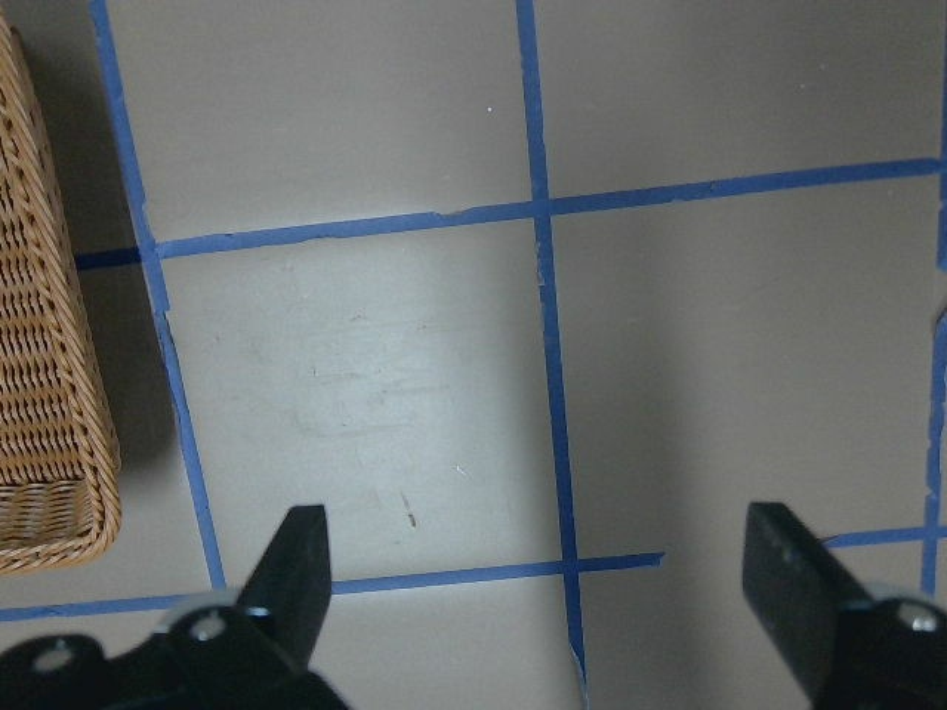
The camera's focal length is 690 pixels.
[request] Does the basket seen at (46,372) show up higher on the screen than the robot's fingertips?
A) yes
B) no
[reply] A) yes
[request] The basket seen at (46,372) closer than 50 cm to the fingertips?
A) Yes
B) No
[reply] A) Yes
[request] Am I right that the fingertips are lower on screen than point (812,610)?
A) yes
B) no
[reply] B) no
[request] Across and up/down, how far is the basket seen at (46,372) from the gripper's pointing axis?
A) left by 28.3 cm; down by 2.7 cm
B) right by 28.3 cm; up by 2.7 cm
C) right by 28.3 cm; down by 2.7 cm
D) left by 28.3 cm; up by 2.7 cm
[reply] A) left by 28.3 cm; down by 2.7 cm
